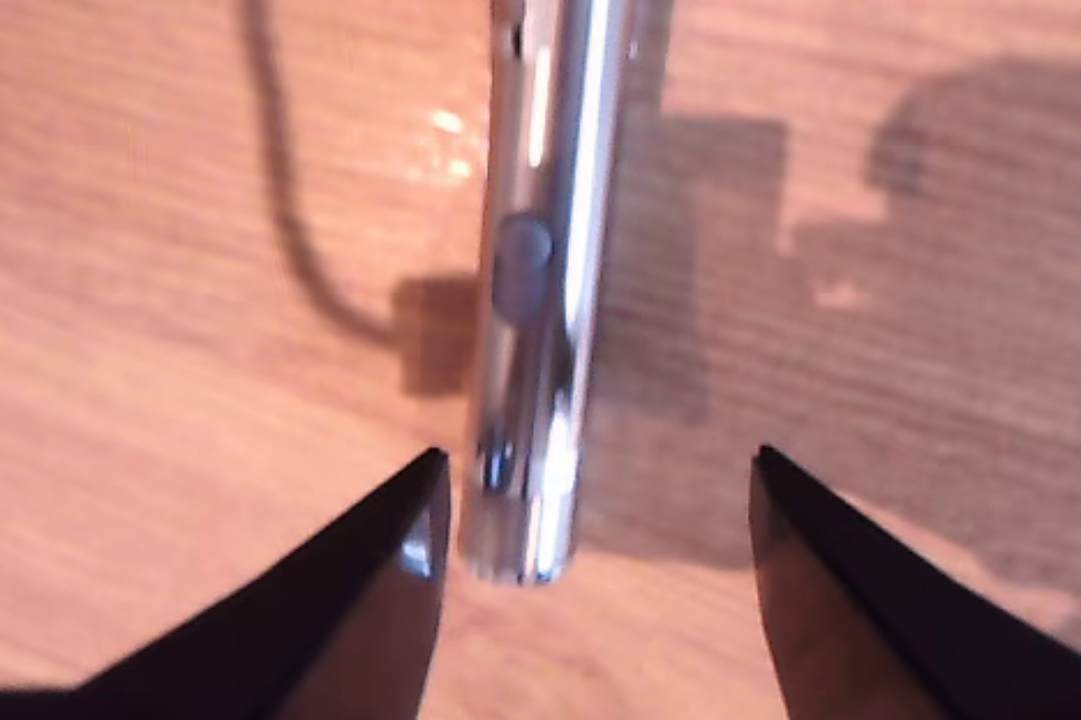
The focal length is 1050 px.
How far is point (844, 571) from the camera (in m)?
0.10
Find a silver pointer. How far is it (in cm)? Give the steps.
Position in the image: (557, 165)
Edge pixels: (491, 136), (613, 146)
Span in the image = √((613 - 491)² + (146 - 136)²) = 122 px
Physical span ≈ 1.5 cm
Distance from the camera = focal length · physical span / span in the image = 1050 · 1.5 / 122 = 12.9 cm
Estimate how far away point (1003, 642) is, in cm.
8.5
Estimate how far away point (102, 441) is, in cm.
16.4
